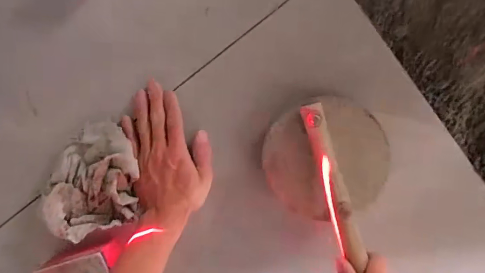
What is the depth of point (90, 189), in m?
0.480
